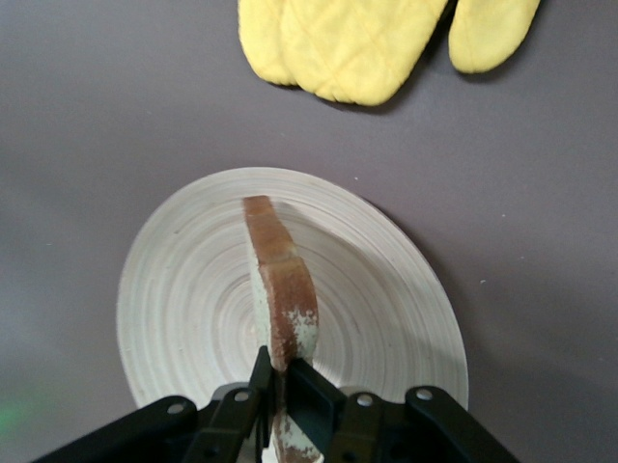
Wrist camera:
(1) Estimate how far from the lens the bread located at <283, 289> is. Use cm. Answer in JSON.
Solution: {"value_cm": 13.8}
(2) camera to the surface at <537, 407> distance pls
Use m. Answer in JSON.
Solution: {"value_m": 0.254}
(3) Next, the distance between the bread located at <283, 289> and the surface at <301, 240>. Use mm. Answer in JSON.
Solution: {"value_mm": 140}
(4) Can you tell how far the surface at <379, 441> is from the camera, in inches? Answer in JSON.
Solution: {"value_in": 3.8}
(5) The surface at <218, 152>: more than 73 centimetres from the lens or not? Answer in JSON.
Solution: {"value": false}
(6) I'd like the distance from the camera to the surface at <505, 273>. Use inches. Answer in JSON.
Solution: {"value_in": 9.8}
